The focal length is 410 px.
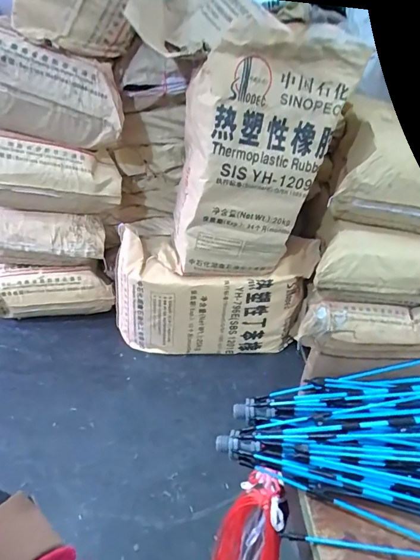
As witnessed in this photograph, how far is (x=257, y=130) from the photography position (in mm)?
1178

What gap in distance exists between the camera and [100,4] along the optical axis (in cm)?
104.6

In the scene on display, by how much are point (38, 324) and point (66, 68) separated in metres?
1.05

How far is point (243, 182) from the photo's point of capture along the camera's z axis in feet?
4.01

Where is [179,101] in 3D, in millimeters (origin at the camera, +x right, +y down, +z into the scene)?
(-106, -628, 1439)

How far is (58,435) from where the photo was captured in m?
1.28

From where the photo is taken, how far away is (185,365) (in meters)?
1.60

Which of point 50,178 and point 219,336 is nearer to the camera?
point 50,178

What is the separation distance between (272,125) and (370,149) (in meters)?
0.35

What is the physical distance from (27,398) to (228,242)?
0.86 metres

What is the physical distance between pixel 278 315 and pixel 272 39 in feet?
3.04

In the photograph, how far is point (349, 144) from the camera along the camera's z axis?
1.57 metres

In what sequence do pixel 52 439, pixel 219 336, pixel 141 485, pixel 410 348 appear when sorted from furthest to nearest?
pixel 219 336 > pixel 52 439 > pixel 141 485 > pixel 410 348

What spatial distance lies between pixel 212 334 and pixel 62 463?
65.7 centimetres

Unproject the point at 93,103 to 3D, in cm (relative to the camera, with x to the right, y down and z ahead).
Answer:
(-35.5, -53.8, 125.0)

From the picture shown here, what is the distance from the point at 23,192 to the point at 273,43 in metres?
0.97

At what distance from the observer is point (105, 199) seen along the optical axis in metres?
1.48

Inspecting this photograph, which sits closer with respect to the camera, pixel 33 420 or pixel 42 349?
pixel 33 420

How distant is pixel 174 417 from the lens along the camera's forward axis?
1.40 m

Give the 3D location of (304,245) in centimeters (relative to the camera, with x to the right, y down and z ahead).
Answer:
(38.4, -13.9, 166.6)

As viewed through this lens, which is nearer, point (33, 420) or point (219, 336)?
point (33, 420)

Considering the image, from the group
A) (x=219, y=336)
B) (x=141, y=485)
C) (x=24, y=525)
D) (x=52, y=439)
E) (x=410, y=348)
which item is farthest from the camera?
(x=219, y=336)

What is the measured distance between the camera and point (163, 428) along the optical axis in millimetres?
1352
